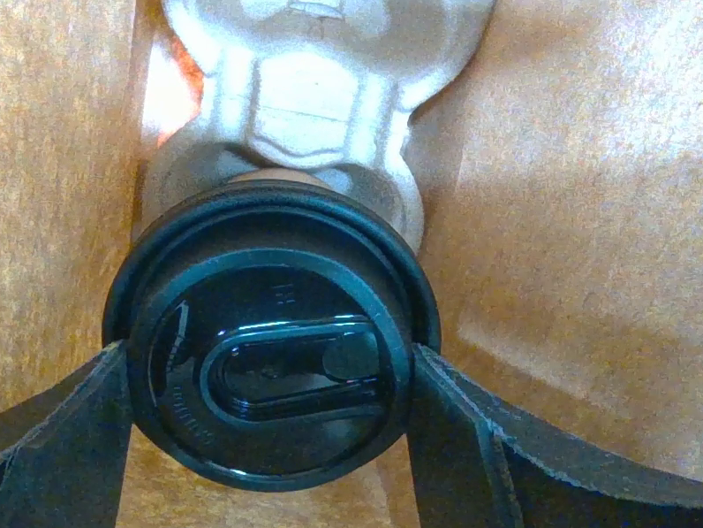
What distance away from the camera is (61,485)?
0.087 m

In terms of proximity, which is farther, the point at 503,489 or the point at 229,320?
the point at 229,320

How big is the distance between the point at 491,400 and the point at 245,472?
0.068 m

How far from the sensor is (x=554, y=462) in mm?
79

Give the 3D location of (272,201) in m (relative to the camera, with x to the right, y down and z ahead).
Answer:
(-0.019, -0.015, 0.135)

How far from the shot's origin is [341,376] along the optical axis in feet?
0.450

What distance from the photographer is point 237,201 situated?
0.436ft

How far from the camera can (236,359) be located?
13.3cm

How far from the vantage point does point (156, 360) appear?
0.129 m

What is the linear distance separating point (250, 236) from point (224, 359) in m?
0.030

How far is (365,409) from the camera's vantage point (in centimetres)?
13.9

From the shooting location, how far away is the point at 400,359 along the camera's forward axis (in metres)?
0.135

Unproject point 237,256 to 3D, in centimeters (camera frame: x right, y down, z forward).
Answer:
(-2.5, -0.2, 12.3)

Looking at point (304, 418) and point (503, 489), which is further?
point (304, 418)

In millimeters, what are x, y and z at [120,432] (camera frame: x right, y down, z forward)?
(-52, 38, 121)

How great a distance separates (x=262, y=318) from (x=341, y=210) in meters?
0.032

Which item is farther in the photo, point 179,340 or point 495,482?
point 179,340

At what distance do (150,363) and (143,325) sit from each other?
1.1 centimetres

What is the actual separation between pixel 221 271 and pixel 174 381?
0.030m

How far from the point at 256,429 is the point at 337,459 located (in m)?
0.022

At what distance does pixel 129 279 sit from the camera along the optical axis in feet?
0.432
